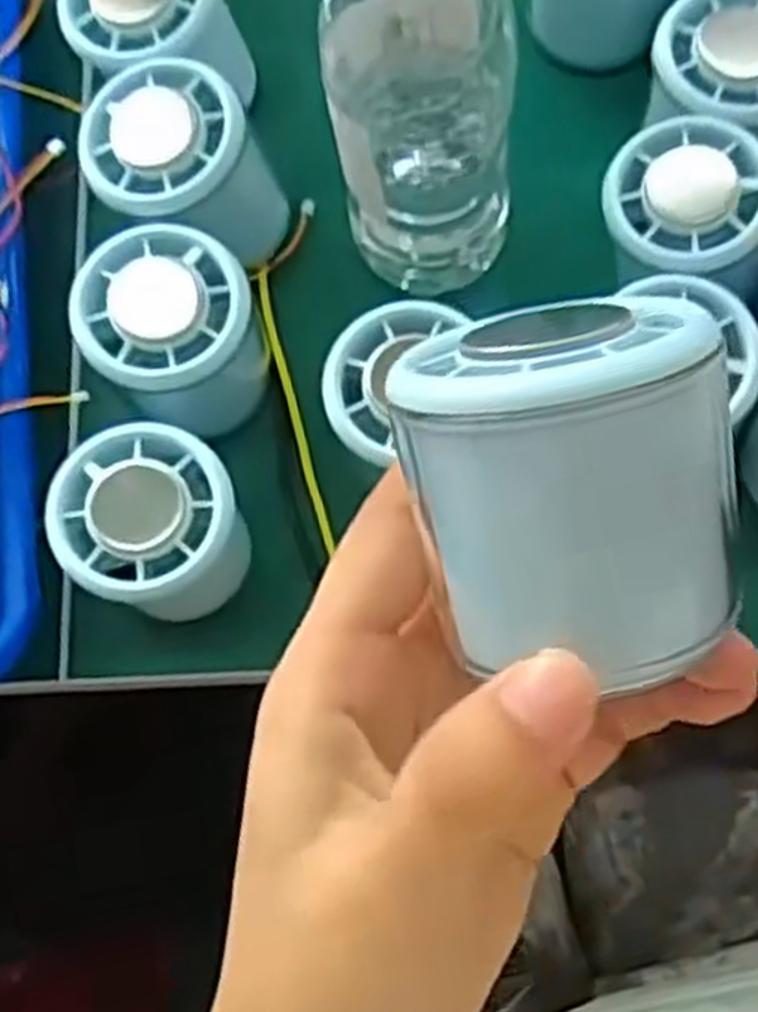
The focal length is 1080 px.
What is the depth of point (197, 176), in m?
0.357
